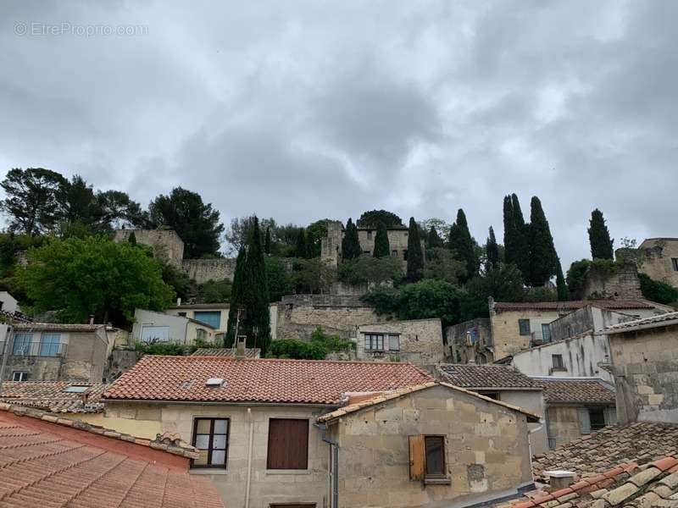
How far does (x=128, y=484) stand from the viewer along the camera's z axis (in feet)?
19.7

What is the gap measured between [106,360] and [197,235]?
40.1 m

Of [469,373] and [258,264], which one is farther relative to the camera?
[258,264]

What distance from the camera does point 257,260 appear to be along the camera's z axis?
37.6 m

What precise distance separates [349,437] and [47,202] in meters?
68.0

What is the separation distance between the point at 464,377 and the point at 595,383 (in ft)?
21.6

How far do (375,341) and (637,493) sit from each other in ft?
117

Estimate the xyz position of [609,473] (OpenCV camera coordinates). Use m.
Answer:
(4.08, 3.32, 7.38)

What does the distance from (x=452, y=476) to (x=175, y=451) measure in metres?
6.61

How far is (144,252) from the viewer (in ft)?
145

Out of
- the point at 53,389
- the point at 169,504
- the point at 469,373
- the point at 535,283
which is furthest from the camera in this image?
the point at 535,283

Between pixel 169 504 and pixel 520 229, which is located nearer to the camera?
pixel 169 504

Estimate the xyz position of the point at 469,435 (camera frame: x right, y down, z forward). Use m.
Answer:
(3.30, 4.58, 12.33)

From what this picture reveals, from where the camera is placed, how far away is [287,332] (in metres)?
43.4

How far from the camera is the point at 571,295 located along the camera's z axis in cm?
5112

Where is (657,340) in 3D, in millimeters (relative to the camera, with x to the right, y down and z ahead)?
(7651, 2088, 11758)

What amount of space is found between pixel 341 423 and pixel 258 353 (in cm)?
1527

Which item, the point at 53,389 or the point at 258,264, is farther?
the point at 258,264

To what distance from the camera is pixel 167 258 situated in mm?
61812

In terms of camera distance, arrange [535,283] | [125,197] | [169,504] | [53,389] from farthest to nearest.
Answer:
[125,197] > [535,283] > [53,389] > [169,504]

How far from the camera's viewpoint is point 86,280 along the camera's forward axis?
121ft

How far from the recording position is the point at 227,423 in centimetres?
1388

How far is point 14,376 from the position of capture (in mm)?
27781
